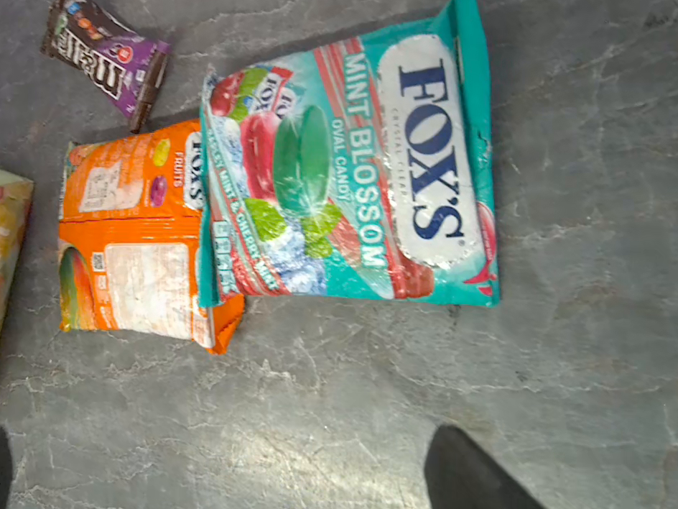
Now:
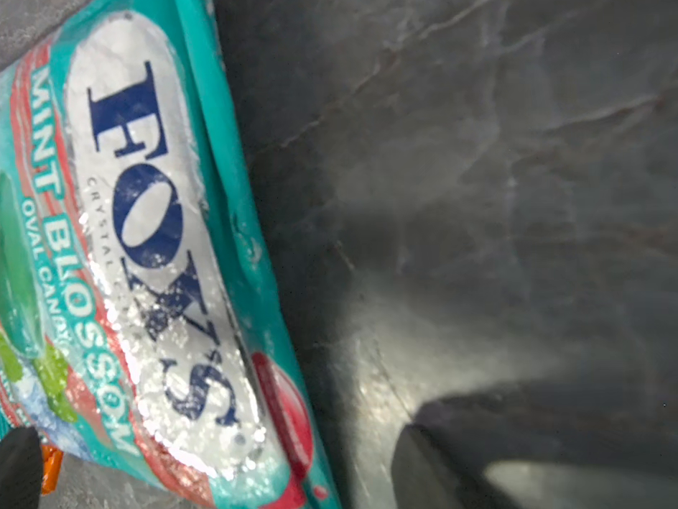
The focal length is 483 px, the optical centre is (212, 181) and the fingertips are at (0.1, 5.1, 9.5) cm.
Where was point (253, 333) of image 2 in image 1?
[477, 190]
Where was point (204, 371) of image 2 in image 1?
[444, 209]
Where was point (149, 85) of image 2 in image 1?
[441, 69]
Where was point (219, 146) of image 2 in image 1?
[474, 101]
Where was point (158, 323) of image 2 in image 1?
[420, 185]
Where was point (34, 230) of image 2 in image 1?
[339, 136]
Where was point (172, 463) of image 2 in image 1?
[409, 264]
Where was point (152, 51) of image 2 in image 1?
[444, 54]
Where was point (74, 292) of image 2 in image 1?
[363, 170]
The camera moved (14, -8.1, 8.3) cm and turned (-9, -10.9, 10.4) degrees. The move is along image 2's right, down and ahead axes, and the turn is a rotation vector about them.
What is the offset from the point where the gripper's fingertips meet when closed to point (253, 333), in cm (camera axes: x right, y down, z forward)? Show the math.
Match in image 1: (477, 190)
Lens distortion: small
Corrected for the turn = (477, 190) rotated by (9, 10.9, -10.4) degrees = (608, 44)
Shift in x = 608 - 253 = 355 px
Pixels from centre = 608 - 212 = 396 px
Depth = (focal length * move right - pixels from centre * move ahead) / shift = (483 * 14 - 396 * 8.3) / 355 = (6762 - 3286.8) / 355 = 3475.2 / 355 = 9.8 cm
Right of the camera ~ 0.8 cm
Down from the camera ~ 2.9 cm
Offset = (right, down, depth) - fingertips = (0.8, 2.9, 9.8) - (0.1, 5.1, 9.5) = (0.7, -2.2, 0.3) cm
Between the fingers? no
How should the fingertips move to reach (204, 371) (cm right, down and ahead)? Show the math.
Match in image 1: (444, 209)
Lens distortion: small
Corrected for the turn = (444, 209) rotated by (9, 10.9, -10.4) degrees = (567, 75)
Shift in x = 567 - 204 = 363 px
Pixels from centre = 567 - 212 = 355 px
Depth = (focal length * move right - pixels from centre * move ahead) / shift = (483 * 14 - 355 * 8.3) / 363 = (6762 - 2946.5) / 363 = 3815.5 / 363 = 10.5 cm
Right of the camera ~ -0.2 cm
Down from the camera ~ 3.8 cm
Offset = (right, down, depth) - fingertips = (-0.2, 3.8, 10.5) - (0.1, 5.1, 9.5) = (-0.3, -1.3, 1.0) cm
Between the fingers? maybe
